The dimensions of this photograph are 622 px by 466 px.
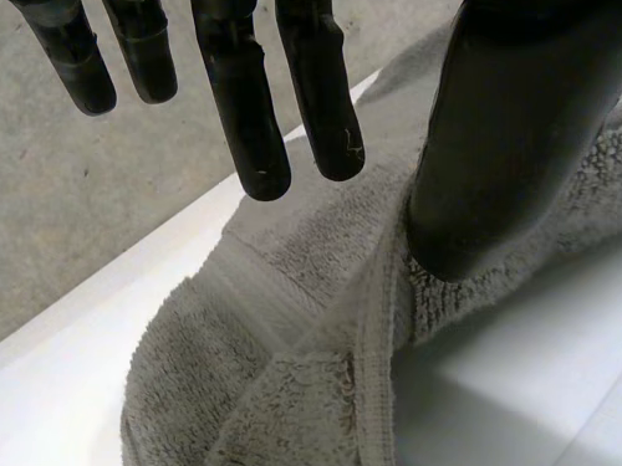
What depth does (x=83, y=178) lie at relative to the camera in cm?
55.2

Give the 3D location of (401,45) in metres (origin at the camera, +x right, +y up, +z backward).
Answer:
(0.138, 0.289, -0.753)

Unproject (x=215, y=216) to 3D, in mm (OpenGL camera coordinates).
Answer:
(-102, 17, -520)

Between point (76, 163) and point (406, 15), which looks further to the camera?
point (406, 15)

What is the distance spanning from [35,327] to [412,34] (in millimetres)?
658

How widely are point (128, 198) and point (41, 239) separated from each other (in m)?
0.105

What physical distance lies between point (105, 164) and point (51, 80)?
105 mm

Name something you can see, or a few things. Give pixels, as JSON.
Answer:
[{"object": "towel", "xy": [275, 433]}]

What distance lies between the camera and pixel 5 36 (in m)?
0.501

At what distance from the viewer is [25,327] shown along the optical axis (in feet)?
1.716

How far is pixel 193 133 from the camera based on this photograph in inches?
24.02

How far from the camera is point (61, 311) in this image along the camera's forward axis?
50.1 centimetres

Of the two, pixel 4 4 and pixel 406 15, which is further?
pixel 406 15

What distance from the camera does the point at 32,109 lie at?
520 millimetres

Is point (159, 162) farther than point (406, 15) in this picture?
No

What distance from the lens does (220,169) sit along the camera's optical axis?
63.1 cm

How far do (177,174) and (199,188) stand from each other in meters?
0.033

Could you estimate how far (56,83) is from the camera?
20.81 inches
